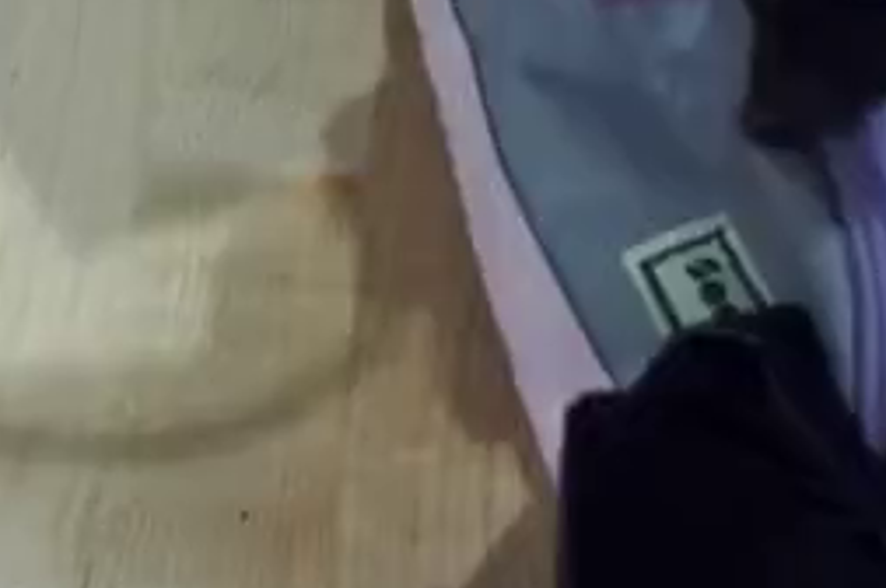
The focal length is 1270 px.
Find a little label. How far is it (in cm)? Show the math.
Position in the image: (698, 271)
Opposite edges: (644, 296), (748, 254)
Size in pixels = √((748 - 644)² + (296 - 254)²) = 112 px
Real size ≈ 1.9 cm
Distance from the camera = focal length · real size / size in pixels = 1270 · 1.9 / 112 = 21.5 cm
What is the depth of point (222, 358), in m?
0.243
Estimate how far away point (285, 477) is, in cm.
23.2
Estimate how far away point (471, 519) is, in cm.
23.6
